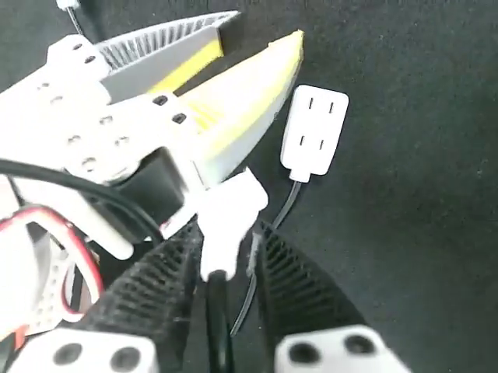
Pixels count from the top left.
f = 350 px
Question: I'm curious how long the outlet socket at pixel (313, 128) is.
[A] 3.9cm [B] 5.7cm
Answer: B

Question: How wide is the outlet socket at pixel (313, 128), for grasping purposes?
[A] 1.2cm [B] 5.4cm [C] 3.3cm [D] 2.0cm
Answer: C

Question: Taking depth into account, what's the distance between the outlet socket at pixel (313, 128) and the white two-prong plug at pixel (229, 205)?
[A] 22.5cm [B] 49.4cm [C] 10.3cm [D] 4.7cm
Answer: C

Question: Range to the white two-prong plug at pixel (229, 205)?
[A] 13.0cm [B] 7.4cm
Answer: A

